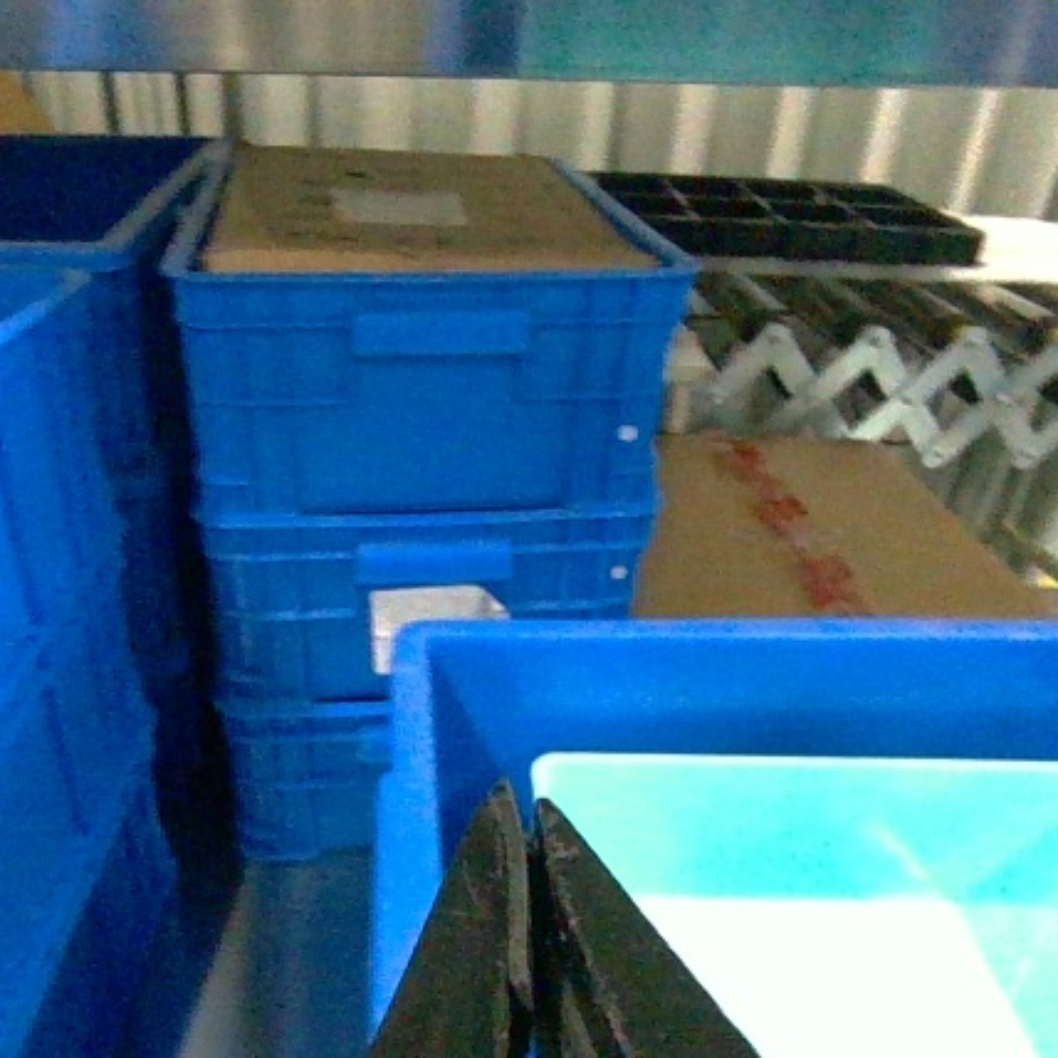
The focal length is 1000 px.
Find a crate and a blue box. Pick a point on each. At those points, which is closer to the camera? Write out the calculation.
Crate: at (443, 389), depth ≈ 61.9 cm
Blue box: at (307, 760), depth ≈ 76.3 cm
Depths: 61.9 < 76.3
Answer: crate
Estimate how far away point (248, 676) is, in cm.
71.4
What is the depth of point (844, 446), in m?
1.103
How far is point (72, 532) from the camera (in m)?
0.568
